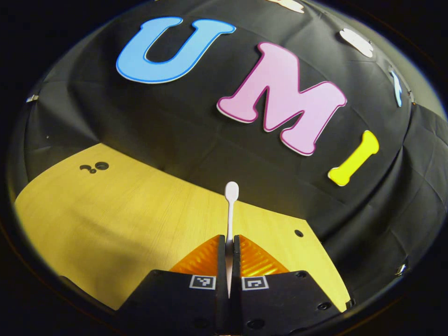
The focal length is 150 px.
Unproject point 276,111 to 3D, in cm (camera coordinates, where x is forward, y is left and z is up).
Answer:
(36.8, -14.3, 17.8)

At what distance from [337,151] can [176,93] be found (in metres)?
0.561

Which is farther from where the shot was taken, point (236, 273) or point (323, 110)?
point (323, 110)

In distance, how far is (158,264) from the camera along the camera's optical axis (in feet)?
0.735

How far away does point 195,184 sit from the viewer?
1.783 ft

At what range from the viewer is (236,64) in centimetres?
30.4

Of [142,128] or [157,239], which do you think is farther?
[142,128]

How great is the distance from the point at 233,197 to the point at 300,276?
113 mm

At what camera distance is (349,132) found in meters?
0.377

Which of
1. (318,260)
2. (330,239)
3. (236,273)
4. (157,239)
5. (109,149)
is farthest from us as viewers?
(330,239)

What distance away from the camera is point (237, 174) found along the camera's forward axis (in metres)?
0.498

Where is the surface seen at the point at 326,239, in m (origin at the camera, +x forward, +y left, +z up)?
(0.632, -0.603, -0.483)

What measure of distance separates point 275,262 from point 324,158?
0.488 meters

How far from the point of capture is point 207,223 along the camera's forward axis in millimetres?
402

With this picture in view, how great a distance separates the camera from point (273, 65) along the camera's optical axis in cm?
29.6

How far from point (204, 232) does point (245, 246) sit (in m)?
0.287

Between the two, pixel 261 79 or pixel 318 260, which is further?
pixel 318 260

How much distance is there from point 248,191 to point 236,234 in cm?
19.2

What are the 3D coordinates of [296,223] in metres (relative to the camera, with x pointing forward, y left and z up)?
(0.582, -0.330, -0.286)

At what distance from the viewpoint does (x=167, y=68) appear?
297 millimetres

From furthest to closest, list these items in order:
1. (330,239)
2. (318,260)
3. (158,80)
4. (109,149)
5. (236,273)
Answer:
(330,239), (109,149), (318,260), (158,80), (236,273)

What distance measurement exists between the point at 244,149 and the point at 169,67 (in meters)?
0.354

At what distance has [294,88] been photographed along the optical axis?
1.077 feet
